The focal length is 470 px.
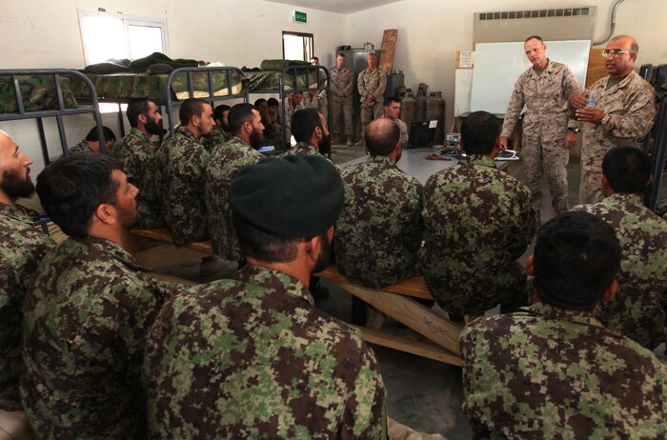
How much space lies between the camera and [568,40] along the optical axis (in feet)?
26.1

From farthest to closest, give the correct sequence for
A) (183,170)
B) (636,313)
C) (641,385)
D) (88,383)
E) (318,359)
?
(183,170)
(636,313)
(88,383)
(641,385)
(318,359)

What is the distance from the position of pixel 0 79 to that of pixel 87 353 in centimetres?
255

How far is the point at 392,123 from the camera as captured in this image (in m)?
2.60

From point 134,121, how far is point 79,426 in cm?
308

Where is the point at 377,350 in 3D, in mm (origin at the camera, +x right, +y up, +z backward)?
(270, -798, -2840)

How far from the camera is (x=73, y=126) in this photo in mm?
5305

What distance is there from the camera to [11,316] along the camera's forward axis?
158cm

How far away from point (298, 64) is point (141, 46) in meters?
2.45

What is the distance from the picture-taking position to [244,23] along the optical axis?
7.61 m

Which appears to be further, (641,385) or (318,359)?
(641,385)

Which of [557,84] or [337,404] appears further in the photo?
[557,84]

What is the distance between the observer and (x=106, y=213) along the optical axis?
1415mm

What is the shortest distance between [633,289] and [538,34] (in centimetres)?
763

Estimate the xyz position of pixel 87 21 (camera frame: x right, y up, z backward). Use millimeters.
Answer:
(-2812, 2268, -5320)

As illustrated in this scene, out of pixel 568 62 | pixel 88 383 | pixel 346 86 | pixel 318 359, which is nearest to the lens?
pixel 318 359

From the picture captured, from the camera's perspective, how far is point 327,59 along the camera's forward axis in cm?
1002

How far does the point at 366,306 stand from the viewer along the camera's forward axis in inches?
119

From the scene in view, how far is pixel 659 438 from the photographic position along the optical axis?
40.8 inches

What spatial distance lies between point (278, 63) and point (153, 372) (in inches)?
180

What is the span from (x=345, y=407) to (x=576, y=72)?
858 centimetres

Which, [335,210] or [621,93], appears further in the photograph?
[621,93]

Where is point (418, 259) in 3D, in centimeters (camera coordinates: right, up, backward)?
(46, -21, -253)
